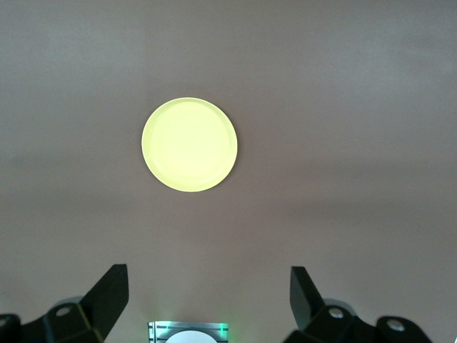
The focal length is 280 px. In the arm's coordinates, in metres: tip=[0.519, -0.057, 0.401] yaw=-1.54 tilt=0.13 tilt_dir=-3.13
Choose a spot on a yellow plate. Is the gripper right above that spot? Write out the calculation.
Yellow plate: at (189, 146)
Going straight down, the gripper lands at: (223, 153)
Offset right in the picture ≈ -0.067 m
Offset up in the picture ≈ 0.017 m
Picture right, in the arm's axes = (cos(yaw), sin(yaw)) = (cos(-1.54), sin(-1.54)) = (0.031, -1.000)
Picture up, in the arm's axes = (-sin(yaw), cos(yaw)) = (1.000, 0.031)
Move = offset right × picture right + offset up × picture up = -0.067 × (0.031, -1.000) + 0.017 × (1.000, 0.031) = (0.015, 0.068) m
Target = tip + move = (0.519, -0.057) + (0.015, 0.068) = (0.534, 0.011) m
Distance to move = √(0.015² + 0.068²) = 0.070 m
Lined up (within 0.02 m)? 0.070 ≥ 0.02, so no
